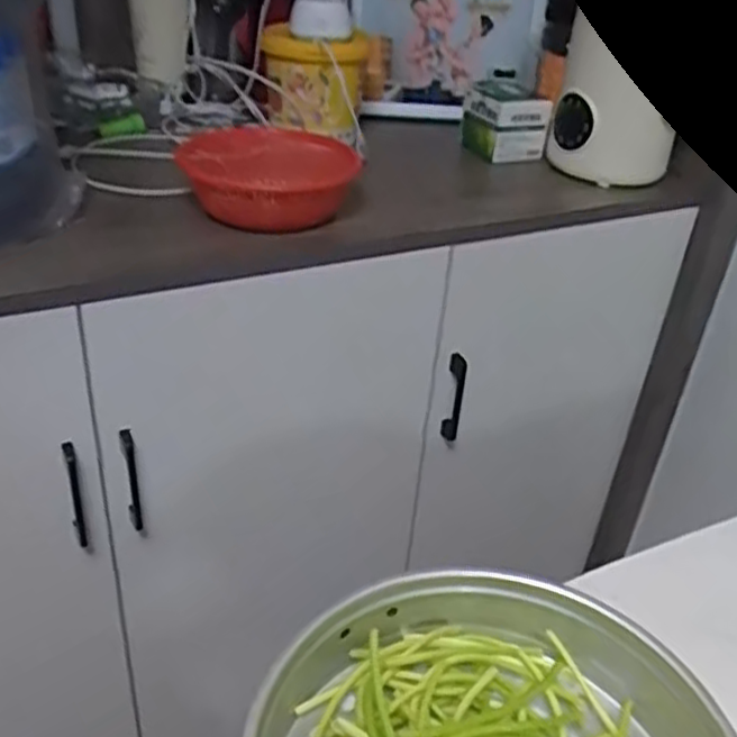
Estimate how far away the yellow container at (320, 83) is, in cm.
98.9
